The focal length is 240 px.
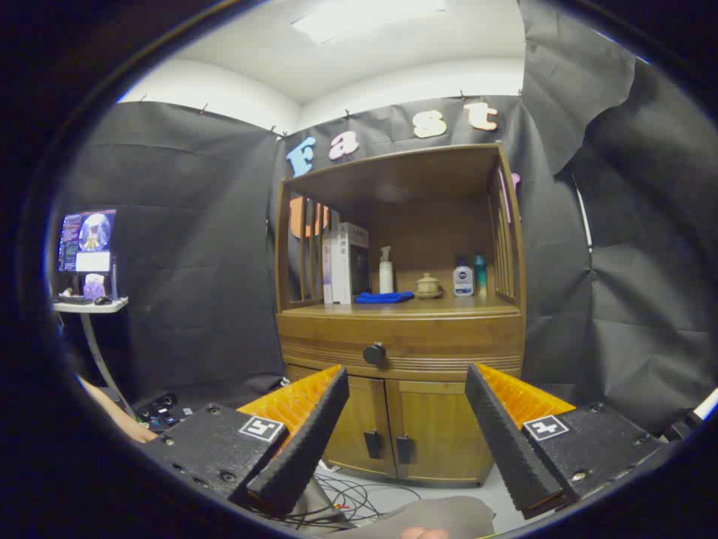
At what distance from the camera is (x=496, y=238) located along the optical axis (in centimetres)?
60.5

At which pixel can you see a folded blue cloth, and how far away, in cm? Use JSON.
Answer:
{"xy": [383, 297], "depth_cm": 69.4}

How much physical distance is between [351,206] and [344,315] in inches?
20.16

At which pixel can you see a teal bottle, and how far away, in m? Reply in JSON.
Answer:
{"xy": [479, 273], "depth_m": 0.689}

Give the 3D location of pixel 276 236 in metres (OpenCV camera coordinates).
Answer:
(-0.224, -0.100, 0.613)

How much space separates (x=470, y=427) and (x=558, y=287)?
0.766 meters

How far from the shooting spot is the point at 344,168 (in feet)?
1.847

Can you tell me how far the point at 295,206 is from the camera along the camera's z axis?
1480 mm

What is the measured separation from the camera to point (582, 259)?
2.218 feet

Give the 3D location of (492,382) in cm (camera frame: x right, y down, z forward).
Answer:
(7.2, 7.5, 10.6)

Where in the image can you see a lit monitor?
(85, 241)

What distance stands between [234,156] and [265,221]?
607 mm

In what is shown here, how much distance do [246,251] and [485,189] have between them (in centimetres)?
131.9

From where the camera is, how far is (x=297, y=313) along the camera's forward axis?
0.567 meters

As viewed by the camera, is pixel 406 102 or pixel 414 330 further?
pixel 406 102

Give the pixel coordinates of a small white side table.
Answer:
(89, 308)

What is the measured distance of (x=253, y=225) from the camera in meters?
1.420

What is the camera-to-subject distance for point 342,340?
1.635 feet

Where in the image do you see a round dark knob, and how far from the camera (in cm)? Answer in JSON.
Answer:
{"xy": [374, 354], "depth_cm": 41.8}

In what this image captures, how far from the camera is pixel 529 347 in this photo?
2.578 feet

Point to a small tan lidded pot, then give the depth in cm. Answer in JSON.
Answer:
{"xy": [428, 285], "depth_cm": 69.6}

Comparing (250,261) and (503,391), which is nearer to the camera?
(503,391)

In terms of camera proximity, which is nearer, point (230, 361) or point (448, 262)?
point (448, 262)
